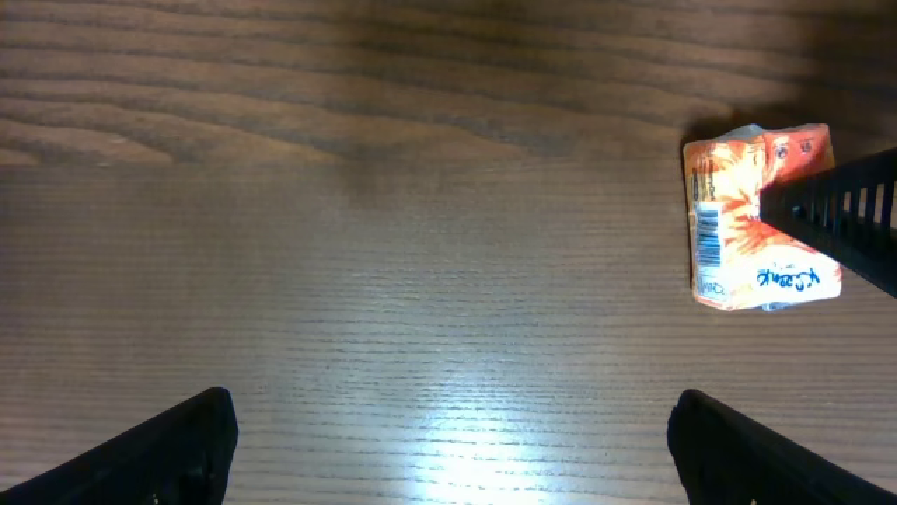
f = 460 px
Q1. How much farther forward along the gripper's pointing direction is the small orange packet at (758, 268) than the fingertips?
A) 6 cm
B) 3 cm
C) 10 cm
A1. C) 10 cm

Q2. Checking alignment with the small orange packet at (758, 268): does the arm go left or right?
A) left
B) right
A2. B) right

